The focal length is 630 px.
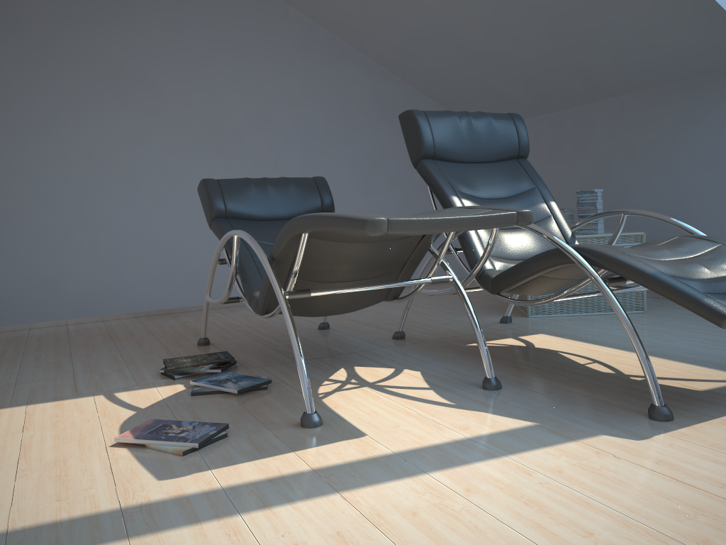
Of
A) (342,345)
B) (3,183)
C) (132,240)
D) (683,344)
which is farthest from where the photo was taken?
(132,240)

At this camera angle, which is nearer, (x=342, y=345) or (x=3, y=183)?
(x=342, y=345)

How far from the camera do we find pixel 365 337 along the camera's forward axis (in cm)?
365

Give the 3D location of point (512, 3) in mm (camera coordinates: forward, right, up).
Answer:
(4187, 994, 1787)

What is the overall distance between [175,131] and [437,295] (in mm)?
2924

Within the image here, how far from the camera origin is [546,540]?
4.32 ft

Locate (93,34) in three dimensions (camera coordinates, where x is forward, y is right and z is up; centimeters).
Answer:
(473, -203, 179)

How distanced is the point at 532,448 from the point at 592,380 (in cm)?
81

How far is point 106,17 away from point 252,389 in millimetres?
3559

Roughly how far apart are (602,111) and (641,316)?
6.10 feet

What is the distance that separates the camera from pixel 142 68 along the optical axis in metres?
4.89

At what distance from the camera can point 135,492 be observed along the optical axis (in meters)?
1.66

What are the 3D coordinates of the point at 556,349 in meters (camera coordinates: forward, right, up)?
(3.09, 0.95, -0.38)

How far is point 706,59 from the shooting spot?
3967 millimetres

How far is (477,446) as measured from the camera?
1862 mm

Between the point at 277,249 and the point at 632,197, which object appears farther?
the point at 632,197

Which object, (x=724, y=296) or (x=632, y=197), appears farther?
(x=632, y=197)

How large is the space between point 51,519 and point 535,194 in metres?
2.68

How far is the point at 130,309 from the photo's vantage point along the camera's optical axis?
495 centimetres

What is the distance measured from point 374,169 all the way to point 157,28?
2.16 metres

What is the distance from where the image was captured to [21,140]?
456cm

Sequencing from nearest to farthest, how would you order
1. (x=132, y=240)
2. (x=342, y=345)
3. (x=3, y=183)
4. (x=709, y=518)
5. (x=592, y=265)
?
(x=709, y=518) → (x=592, y=265) → (x=342, y=345) → (x=3, y=183) → (x=132, y=240)

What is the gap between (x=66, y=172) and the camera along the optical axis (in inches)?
185
